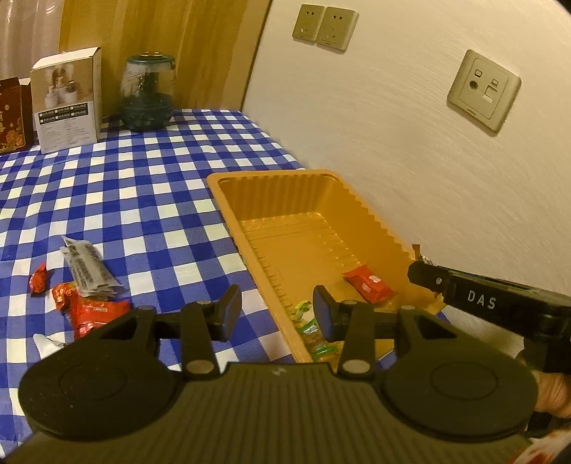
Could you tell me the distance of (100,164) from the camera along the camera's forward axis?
0.390 metres

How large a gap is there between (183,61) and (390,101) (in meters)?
0.492

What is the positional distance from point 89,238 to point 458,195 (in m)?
0.488

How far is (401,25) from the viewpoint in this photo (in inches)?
11.54

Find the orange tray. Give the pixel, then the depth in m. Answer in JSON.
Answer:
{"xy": [374, 220], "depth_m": 0.356}

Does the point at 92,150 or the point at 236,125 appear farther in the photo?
the point at 236,125

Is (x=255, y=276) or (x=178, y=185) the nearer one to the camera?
(x=255, y=276)

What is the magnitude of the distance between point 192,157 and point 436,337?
0.480 meters

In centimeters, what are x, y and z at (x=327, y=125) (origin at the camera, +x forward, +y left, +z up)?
(47.7, -9.5, 18.9)

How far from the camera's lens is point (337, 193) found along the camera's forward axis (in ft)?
1.341

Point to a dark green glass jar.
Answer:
(148,94)

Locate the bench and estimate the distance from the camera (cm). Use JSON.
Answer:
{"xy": [143, 200], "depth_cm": 35.5}

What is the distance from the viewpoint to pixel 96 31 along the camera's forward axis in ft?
1.175

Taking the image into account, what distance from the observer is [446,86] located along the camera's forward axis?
0.272 metres

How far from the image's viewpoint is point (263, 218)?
390mm

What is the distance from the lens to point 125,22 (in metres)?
0.384

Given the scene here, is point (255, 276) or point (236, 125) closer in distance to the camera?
point (255, 276)

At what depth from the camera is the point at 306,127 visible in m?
0.524

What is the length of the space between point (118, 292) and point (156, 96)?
0.413m

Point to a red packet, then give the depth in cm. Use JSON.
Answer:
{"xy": [368, 284], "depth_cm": 30.7}

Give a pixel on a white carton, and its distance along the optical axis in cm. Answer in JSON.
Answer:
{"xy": [66, 103], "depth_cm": 33.9}

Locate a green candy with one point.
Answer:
[314,335]

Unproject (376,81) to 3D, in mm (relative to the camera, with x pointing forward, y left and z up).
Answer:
(365, -160, 231)
